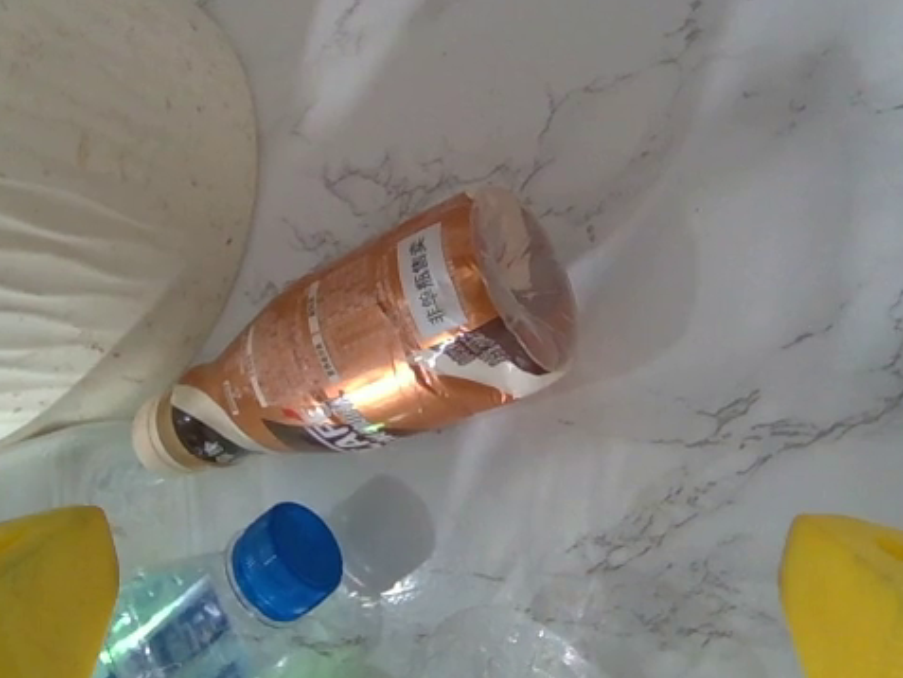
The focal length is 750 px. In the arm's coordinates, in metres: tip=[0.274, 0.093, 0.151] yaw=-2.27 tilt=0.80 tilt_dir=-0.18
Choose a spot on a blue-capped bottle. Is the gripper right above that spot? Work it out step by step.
Blue-capped bottle: pixel (199, 635)
Spot straight below the gripper: (671, 496)
Error right in the image: about -0.147 m
Error up in the image: about -0.047 m
Image right, in the arm's axes = (cos(yaw), sin(yaw)) = (cos(-2.27), sin(-2.27)) = (-0.644, -0.765)
Image up, in the arm's axes = (-sin(yaw), cos(yaw)) = (0.765, -0.644)
Move = error right * image right + error up * image up = -0.147 * (-0.644, -0.765) + (-0.047) * (0.765, -0.644) = (0.059, 0.143) m
New position = tip + move = (0.274, 0.093) + (0.059, 0.143) = (0.333, 0.236) m
Distance to move = sqrt(0.059^2 + 0.143^2) = 0.155 m
Lined up (within 0.02 m)? 0.155 >= 0.02, so no
